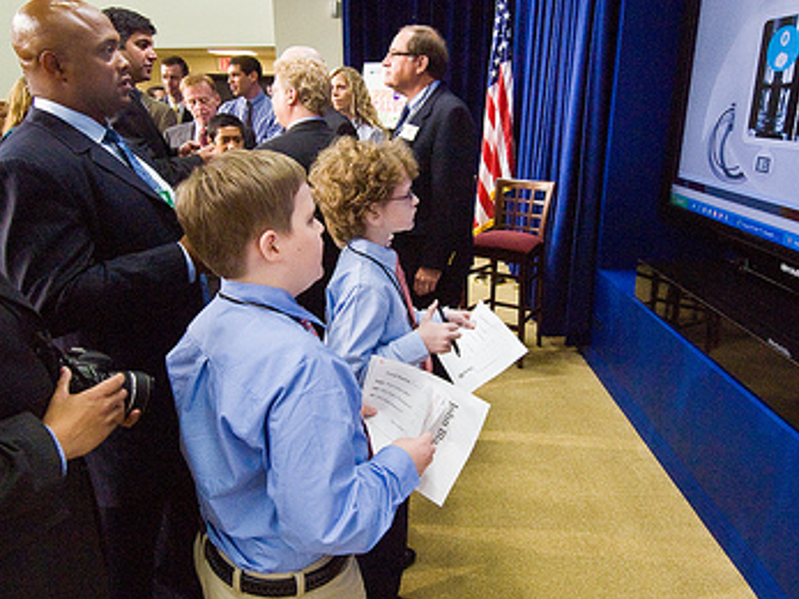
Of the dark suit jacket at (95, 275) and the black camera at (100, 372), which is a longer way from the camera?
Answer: The dark suit jacket is the farther one.
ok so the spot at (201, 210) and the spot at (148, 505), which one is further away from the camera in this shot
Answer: It's the spot at (148, 505).
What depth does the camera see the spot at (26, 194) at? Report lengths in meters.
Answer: Estimated at 1.177 meters.
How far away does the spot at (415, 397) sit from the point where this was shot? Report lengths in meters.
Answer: It's roughly 1.132 meters from the lens.
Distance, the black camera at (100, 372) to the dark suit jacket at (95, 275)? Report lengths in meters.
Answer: roughly 0.285 meters
